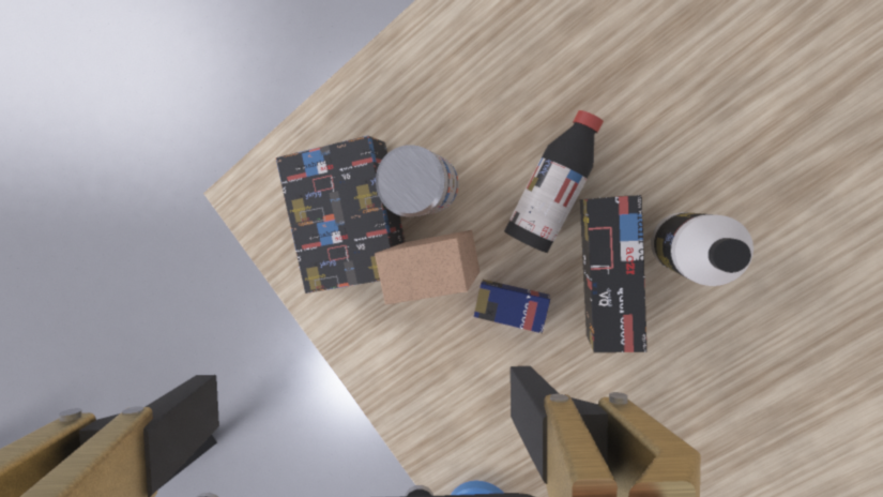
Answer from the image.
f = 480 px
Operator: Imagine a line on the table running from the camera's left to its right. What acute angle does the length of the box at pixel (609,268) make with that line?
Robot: around 85°
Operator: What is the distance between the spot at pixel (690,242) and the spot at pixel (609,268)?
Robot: around 0.08 meters
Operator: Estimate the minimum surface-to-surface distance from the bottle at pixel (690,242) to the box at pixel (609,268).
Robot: around 0.02 meters
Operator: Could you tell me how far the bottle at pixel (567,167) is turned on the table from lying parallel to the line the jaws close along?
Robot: around 63°
